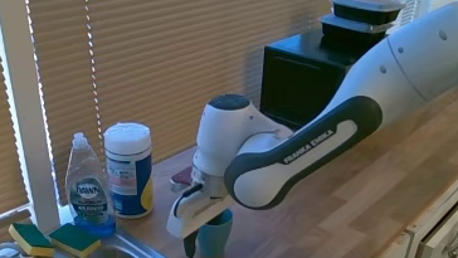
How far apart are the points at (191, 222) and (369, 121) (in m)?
0.367
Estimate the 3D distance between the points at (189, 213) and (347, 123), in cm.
32.3
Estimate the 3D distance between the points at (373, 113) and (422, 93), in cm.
7.5
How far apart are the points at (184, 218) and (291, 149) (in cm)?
25.1
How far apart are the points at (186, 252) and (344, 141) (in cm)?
43.1
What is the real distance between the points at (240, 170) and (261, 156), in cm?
3.8
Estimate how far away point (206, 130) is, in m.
0.859
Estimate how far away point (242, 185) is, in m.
0.780
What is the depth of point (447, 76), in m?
0.662
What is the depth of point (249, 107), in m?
0.841
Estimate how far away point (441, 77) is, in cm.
66.4
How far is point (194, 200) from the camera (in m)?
0.908
